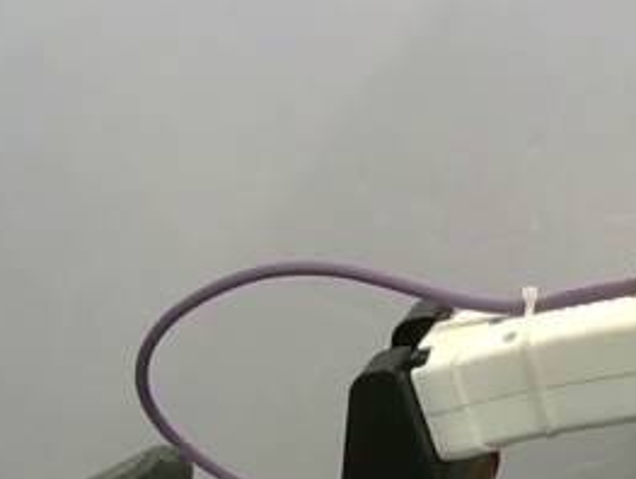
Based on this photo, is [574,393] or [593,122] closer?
[574,393]

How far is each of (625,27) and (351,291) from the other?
340 mm

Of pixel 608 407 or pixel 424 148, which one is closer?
pixel 608 407

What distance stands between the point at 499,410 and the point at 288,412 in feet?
1.588

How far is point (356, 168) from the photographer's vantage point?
0.840m

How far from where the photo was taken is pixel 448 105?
2.751ft

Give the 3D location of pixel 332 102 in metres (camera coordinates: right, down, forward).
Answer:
(0.015, -0.113, 0.826)

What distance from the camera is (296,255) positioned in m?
0.849

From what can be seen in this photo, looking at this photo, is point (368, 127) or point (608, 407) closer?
point (608, 407)

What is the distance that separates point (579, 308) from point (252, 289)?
469 mm

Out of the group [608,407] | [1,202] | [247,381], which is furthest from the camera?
[247,381]

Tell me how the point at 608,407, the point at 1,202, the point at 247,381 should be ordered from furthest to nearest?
the point at 247,381 → the point at 1,202 → the point at 608,407

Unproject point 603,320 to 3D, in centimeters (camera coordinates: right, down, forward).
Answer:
(12.1, 3.4, 39.2)

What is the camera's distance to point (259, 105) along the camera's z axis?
2.690 feet

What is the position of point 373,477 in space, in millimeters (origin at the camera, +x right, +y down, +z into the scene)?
(25, 111, 438)

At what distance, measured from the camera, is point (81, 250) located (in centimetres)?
82.8

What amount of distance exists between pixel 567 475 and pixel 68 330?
1.618 feet

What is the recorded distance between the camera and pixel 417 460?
1.396 feet

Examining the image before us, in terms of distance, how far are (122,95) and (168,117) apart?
0.038 meters

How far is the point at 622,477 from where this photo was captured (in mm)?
941

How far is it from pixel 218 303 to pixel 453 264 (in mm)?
211

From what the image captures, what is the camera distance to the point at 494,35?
32.71 inches

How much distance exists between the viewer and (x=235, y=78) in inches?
32.01
